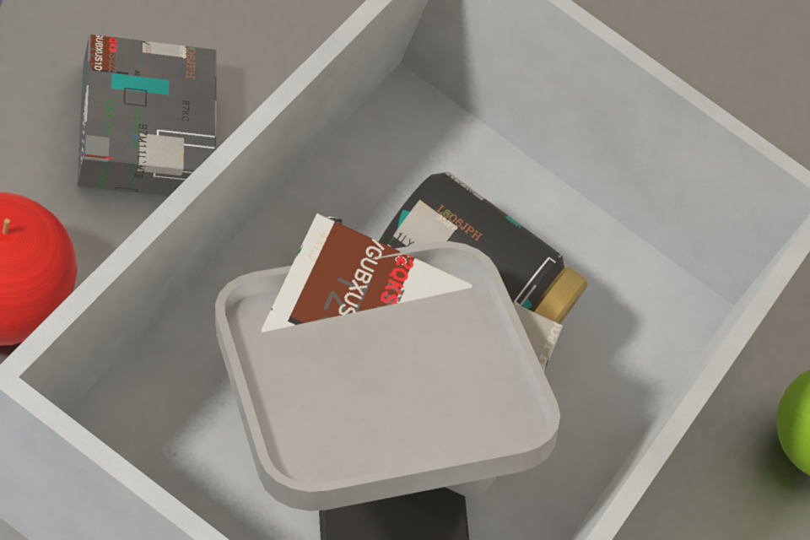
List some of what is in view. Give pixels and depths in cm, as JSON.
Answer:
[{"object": "tray", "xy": [387, 388], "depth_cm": 89.3}]

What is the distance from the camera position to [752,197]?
1.042 meters

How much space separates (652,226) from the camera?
1.104 metres

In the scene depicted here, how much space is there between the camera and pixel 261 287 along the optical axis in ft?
3.052

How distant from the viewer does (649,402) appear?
1.060 m

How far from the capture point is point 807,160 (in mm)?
1184

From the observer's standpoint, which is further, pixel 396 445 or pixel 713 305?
pixel 713 305

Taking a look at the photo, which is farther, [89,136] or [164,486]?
[89,136]

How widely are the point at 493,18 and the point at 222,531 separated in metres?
0.322

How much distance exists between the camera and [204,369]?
998 mm

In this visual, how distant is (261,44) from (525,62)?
0.158 m

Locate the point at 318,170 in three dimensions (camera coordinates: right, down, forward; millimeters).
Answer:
(-48, -56, 1080)

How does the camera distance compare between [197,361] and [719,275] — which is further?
[719,275]

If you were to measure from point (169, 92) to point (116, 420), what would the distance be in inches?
7.50

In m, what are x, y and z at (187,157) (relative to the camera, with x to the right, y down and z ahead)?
(-0.116, -0.060, 1.030)

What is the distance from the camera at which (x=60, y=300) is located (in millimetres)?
947

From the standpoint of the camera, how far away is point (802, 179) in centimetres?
101.5

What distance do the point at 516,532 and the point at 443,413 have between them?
140 millimetres
